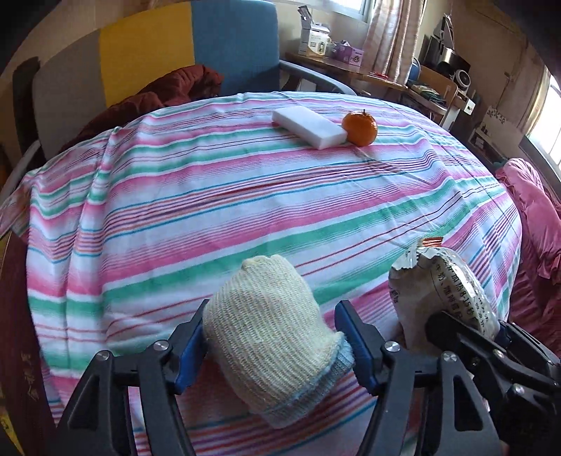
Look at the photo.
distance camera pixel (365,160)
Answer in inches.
10 inches
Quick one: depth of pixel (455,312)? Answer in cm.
8 centimeters
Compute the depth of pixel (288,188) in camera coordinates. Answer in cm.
20 centimeters
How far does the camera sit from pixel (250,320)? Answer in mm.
83 millimeters
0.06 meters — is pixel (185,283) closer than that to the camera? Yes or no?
No
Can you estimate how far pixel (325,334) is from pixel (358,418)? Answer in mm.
71 millimeters
